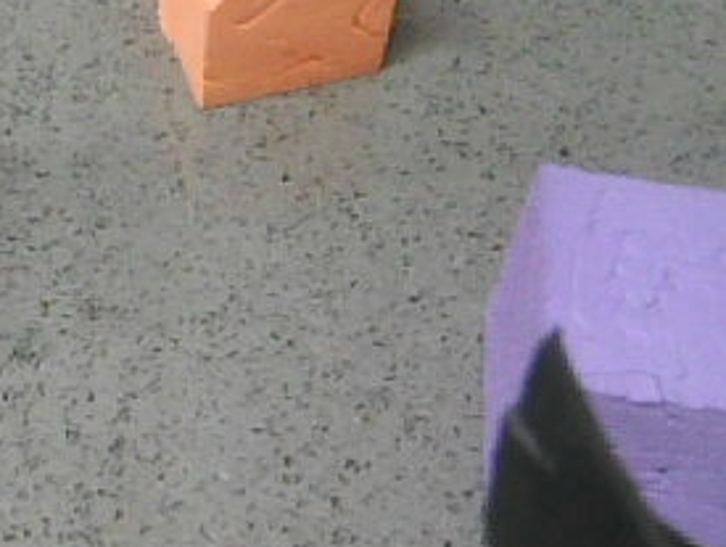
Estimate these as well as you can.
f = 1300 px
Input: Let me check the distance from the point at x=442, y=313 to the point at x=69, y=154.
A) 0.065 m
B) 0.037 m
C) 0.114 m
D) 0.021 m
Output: C) 0.114 m
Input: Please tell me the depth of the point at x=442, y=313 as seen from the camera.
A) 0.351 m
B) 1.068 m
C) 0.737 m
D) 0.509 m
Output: A) 0.351 m
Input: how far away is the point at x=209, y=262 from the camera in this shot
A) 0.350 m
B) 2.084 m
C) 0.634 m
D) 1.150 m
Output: A) 0.350 m
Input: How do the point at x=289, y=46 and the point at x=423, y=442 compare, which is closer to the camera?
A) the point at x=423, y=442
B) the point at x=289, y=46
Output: A) the point at x=423, y=442
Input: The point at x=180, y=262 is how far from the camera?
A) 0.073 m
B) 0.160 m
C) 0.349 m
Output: C) 0.349 m
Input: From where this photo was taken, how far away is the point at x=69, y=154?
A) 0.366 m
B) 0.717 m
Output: A) 0.366 m
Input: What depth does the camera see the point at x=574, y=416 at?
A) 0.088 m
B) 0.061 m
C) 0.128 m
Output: C) 0.128 m
